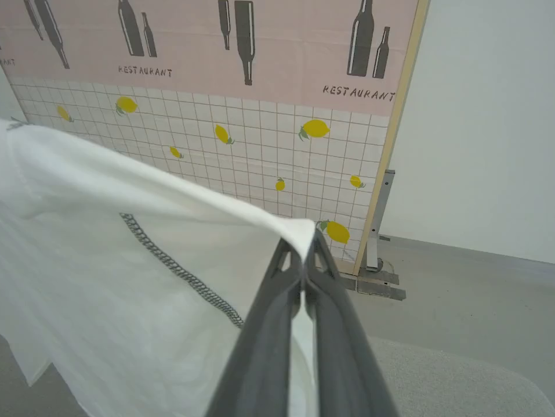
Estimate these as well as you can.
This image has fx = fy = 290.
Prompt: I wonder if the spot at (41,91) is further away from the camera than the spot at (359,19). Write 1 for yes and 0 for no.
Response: 1

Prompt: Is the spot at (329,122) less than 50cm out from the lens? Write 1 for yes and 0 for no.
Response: 0

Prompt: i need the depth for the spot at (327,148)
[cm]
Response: 79.3

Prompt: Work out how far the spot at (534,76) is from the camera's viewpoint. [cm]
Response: 69.5

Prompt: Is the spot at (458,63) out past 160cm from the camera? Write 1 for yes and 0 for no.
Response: 0

